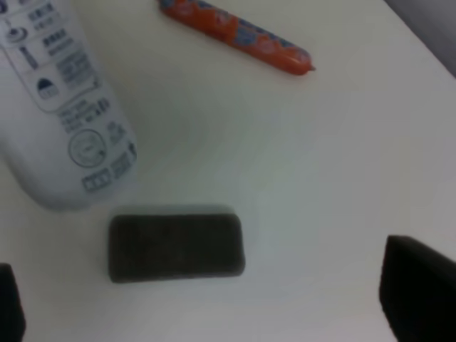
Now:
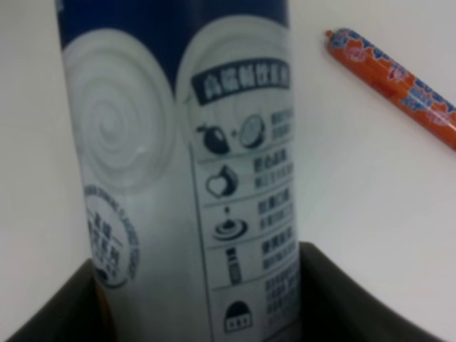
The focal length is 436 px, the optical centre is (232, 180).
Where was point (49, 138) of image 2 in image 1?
out of view
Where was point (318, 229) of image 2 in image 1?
[199, 165]
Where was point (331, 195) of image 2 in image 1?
[203, 135]
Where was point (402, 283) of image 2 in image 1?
[276, 189]
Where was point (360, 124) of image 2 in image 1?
[212, 71]
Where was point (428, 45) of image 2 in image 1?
out of view
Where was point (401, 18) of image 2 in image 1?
out of view
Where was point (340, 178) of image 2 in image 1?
[207, 119]
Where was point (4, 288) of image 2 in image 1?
out of view
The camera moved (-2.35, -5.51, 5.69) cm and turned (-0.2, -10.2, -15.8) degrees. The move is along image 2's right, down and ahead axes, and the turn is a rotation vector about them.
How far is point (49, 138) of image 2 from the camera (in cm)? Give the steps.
Same point in image 1: out of view, so can't triangulate
Estimated depth ≈ 32.1 cm
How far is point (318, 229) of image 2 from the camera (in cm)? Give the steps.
Same point in image 1: (199, 165)
Lens distortion: small
Corrected for the turn = (199, 165) rotated by (0.2, 10.2, 15.8) degrees = (281, 166)
Shift in y = 166 - 229 = -63 px
Pixels from centre = 166 - 180 = -14 px
Depth = (focal length · move down - pixels from centre · move ahead) / shift = (436 · (-5.51) - (-14) · 5.69) / (-63) = (-2402.36 - (-79.66)) / (-63) = -2322.7 / (-63) = 36.9 cm
